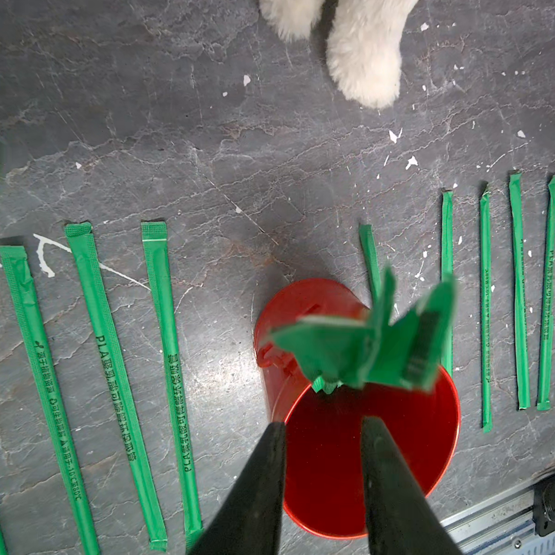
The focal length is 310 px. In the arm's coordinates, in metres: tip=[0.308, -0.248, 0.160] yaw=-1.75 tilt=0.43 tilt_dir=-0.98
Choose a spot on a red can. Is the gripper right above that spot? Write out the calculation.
Red can: pixel (422, 417)
Going straight down, the gripper lands at: (297, 381)
Offset right in the picture ≈ 0.076 m
Offset up in the picture ≈ -0.043 m
Picture right, in the arm's axes = (cos(yaw), sin(yaw)) = (cos(-1.75), sin(-1.75)) = (-0.178, -0.984)
Picture up, in the arm's axes = (-sin(yaw), cos(yaw)) = (0.984, -0.178)
Move = offset right × picture right + offset up × picture up = 0.076 × (-0.178, -0.984) + (-0.043) × (0.984, -0.178) = (-0.056, -0.067) m
Goal = tip + move = (0.308, -0.248) + (-0.056, -0.067) = (0.252, -0.315) m
Length of the move = √((-0.056)² + (-0.067)²) = 0.087 m
Lined up (within 0.02 m)? 0.087 ≥ 0.02, so no
